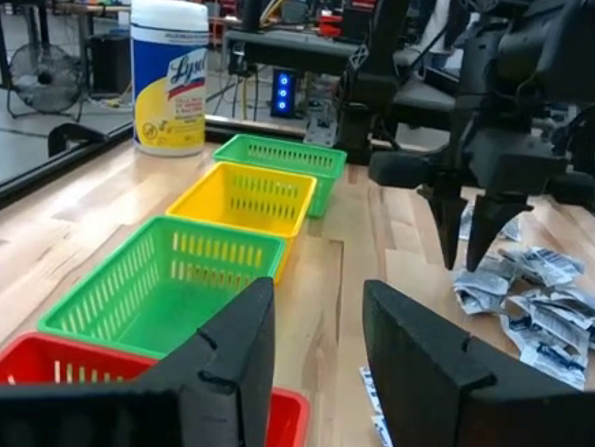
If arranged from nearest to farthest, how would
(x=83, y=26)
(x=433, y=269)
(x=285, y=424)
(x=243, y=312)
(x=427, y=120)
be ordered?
(x=243, y=312)
(x=285, y=424)
(x=433, y=269)
(x=427, y=120)
(x=83, y=26)

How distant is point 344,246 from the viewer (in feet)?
1.591

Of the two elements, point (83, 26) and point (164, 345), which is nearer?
point (164, 345)

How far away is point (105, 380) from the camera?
0.228 metres

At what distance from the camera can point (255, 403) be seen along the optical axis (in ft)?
0.248

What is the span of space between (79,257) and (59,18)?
401.1 centimetres

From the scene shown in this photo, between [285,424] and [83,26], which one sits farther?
[83,26]

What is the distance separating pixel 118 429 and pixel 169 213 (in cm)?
33.7

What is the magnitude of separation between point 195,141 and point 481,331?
486 millimetres

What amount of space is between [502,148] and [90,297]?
302 millimetres

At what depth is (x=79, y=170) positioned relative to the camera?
57.0 centimetres

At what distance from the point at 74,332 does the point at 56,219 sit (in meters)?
0.230

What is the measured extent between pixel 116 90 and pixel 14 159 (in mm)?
1317

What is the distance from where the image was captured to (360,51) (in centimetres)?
67.1

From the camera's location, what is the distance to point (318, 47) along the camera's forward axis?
1.016 m

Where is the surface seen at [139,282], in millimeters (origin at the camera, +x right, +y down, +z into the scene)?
(-123, 46, 340)

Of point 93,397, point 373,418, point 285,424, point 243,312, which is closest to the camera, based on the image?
point 93,397

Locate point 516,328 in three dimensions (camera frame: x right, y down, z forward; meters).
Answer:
(0.187, 0.090, 0.382)

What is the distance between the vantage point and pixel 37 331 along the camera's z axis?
230 millimetres

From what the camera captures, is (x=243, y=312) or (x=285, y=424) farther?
(x=285, y=424)

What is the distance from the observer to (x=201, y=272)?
37.8 cm

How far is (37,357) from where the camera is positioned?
0.227 meters

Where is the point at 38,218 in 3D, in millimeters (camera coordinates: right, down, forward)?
(-270, -6, 450)
